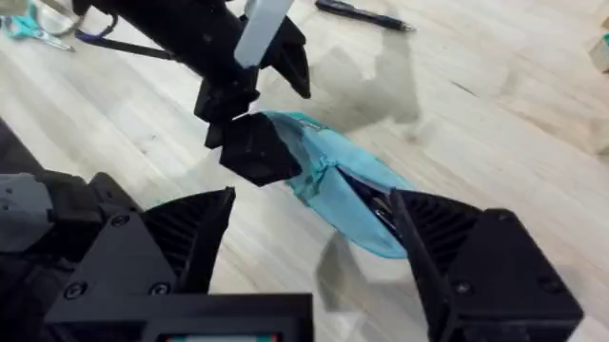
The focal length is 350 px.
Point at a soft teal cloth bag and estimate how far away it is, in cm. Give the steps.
Pixel: (326, 153)
Edges: (316, 210), (362, 149)
Size in the image = sqrt((362 - 316)**2 + (210 - 149)**2) = 76 px
Actual size ~ 8.0 cm
Depth = focal length * actual size / size in the image = 350 * 8.0 / 76 = 36.8 cm
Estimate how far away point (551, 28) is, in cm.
40.0
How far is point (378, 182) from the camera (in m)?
0.331
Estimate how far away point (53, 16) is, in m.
0.657
